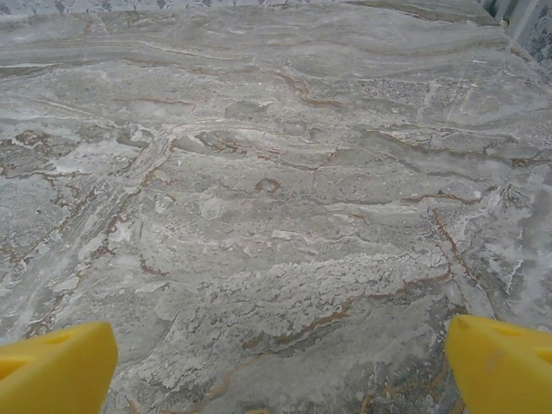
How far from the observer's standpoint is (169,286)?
0.166m

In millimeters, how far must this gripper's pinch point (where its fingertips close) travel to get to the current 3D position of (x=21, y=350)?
61

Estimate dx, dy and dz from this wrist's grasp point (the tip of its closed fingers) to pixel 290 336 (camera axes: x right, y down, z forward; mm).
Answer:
(5, 22, 57)

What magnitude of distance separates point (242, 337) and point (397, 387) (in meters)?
0.068

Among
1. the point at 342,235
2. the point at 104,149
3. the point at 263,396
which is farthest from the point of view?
the point at 104,149

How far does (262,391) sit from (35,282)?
0.126m

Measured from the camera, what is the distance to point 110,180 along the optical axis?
0.210 metres

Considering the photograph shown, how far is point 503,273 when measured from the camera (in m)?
0.166

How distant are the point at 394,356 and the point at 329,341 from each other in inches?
1.10

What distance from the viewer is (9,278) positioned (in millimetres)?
171

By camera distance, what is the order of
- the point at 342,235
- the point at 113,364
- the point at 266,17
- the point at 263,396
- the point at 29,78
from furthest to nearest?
the point at 266,17 → the point at 29,78 → the point at 342,235 → the point at 263,396 → the point at 113,364

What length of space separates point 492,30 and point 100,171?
368 mm

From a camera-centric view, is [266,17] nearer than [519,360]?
No

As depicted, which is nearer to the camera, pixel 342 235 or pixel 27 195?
pixel 342 235

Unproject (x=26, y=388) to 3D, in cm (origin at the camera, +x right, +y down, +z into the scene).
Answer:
(-4.7, 3.4, 6.3)

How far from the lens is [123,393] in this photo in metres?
0.137

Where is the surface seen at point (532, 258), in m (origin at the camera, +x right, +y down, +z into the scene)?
(0.131, 0.026, 0.171)

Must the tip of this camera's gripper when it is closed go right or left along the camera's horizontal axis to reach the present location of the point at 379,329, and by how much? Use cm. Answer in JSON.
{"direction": "right", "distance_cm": 4.5}

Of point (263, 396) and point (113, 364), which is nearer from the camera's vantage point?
point (113, 364)

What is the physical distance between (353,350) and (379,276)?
0.039 meters

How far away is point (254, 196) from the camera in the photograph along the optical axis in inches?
7.90

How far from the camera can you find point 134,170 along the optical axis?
21.6 centimetres

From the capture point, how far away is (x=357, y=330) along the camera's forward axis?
5.95 inches

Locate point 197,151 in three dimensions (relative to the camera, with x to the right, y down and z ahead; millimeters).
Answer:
(-53, -38, 226)

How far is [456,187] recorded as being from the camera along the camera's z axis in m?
0.201

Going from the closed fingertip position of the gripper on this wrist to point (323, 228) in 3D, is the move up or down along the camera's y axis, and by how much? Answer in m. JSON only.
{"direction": "up", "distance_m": 0.024}
